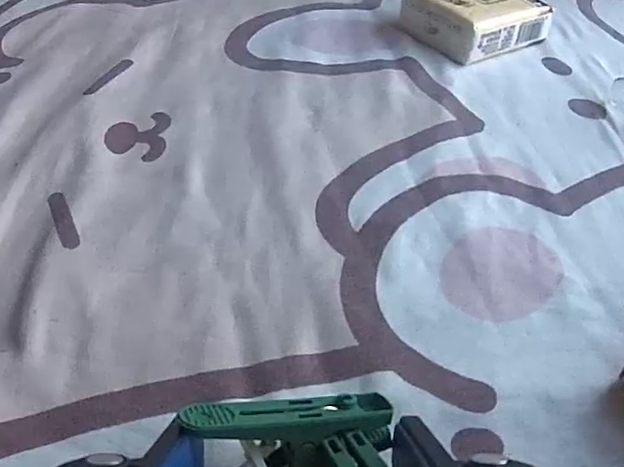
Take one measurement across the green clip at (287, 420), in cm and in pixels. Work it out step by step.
Physical size ≈ 4.6 cm
Endpoints: (182, 427), (392, 414)
Size in pixels = √((392 − 182)² + (427 − 414)²) = 210 px
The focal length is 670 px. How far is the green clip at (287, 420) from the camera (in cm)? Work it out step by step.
Distance from the camera = focal length × physical size ÷ size in pixels = 670 × 4.6 ÷ 210 = 14.7 cm
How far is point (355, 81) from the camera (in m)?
0.309
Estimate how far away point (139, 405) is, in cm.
18.3
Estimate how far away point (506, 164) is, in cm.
26.8
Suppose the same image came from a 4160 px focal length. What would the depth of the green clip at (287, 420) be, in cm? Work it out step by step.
Distance from the camera = focal length × physical size ÷ size in pixels = 4160 × 4.6 ÷ 210 = 91.1 cm
